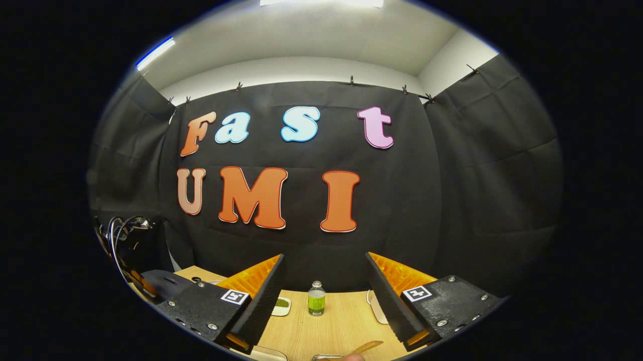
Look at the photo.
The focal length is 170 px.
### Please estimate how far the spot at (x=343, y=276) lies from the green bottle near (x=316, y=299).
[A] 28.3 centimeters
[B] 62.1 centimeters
A

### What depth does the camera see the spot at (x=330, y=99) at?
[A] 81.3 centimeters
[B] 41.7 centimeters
A

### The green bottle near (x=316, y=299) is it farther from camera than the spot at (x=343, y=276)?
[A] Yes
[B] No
B

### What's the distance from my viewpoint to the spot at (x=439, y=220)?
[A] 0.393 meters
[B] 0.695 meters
B

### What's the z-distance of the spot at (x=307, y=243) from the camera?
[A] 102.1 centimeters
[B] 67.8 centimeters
B

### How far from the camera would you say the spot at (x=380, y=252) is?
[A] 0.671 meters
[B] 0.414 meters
A

